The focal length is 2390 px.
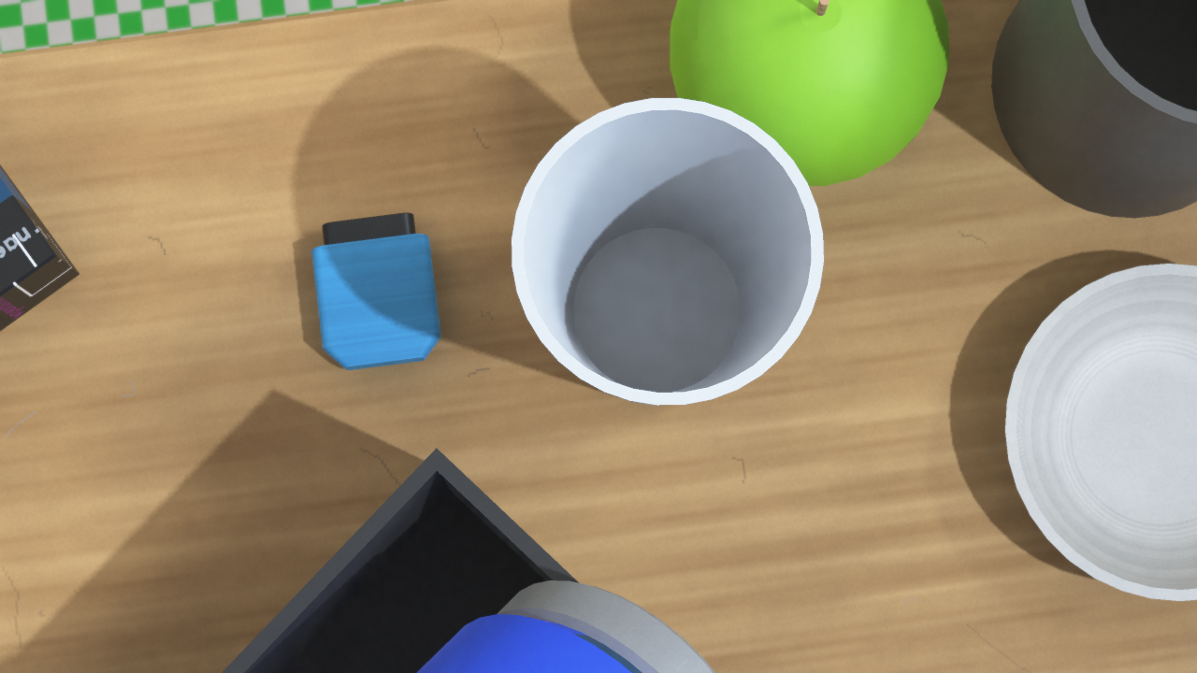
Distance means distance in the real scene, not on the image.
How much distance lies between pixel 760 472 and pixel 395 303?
11.2cm

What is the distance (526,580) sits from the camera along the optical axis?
2.165 feet

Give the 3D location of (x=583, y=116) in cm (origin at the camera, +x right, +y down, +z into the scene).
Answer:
(-0.4, -6.3, 68.2)

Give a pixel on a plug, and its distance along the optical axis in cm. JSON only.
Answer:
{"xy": [376, 292], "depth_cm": 66.3}

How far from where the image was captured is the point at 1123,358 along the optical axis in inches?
26.30

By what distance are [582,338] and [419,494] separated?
89mm

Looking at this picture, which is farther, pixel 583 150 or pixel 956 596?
pixel 956 596

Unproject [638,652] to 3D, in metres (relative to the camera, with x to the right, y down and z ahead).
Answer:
(0.009, 0.073, 0.553)

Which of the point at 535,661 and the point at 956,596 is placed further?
the point at 956,596

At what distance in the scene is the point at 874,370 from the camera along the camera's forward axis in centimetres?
67.2

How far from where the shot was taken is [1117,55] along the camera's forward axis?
681 millimetres

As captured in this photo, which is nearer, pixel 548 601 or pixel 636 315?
pixel 548 601

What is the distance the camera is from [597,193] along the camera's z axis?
628mm

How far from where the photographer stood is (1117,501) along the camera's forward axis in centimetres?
66.2

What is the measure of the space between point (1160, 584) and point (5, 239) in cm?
32.5

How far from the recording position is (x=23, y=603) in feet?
2.170

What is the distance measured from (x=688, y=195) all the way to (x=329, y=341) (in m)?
0.108

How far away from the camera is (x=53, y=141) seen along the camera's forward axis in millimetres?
680
